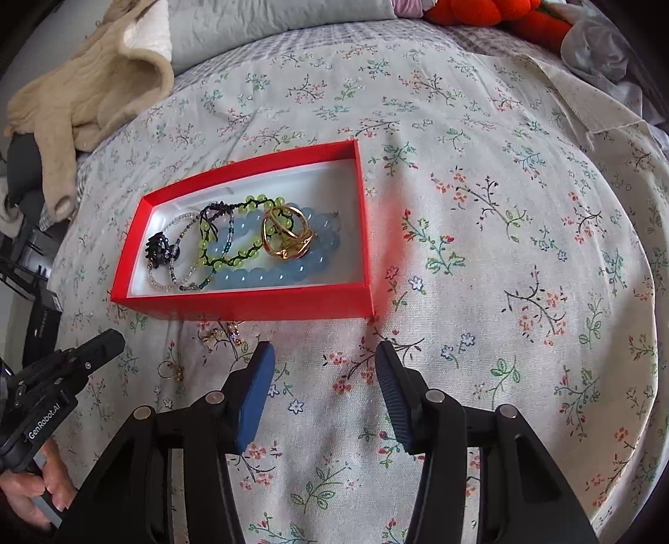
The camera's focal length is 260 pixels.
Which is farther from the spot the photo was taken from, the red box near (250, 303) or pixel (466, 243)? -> The farther one is pixel (466, 243).
